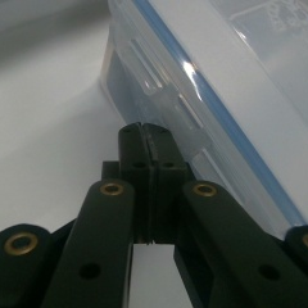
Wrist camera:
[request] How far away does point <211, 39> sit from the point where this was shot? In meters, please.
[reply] ~0.185 meters
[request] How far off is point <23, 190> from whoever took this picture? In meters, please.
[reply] ~0.119 meters
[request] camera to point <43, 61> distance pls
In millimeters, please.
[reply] ~143 millimeters
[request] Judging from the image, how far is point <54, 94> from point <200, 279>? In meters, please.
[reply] ~0.112 meters
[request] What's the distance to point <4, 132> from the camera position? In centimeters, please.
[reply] ~12.5 centimeters
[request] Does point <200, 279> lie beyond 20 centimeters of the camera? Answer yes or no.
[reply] No
